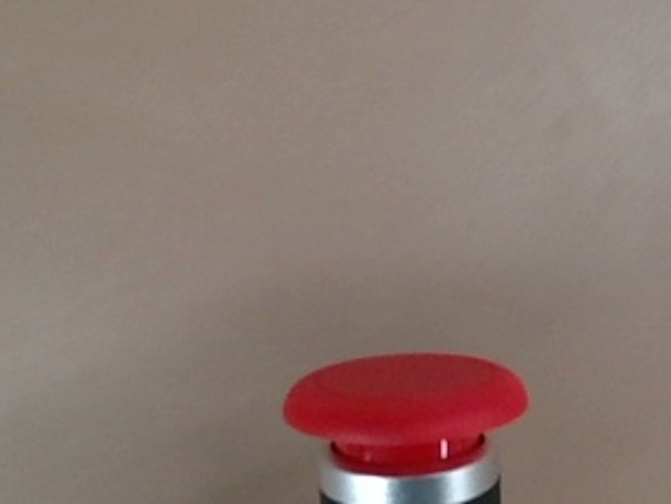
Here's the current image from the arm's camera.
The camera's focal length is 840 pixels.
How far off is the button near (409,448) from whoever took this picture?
Roughly 136 millimetres.
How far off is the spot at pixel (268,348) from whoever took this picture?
Roughly 348 millimetres.
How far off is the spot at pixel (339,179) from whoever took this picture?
Roughly 339 millimetres.
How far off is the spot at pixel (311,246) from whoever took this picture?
Roughly 343 millimetres.
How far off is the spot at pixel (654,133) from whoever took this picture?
Roughly 316 millimetres.
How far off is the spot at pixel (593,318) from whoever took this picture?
Roughly 325 millimetres.
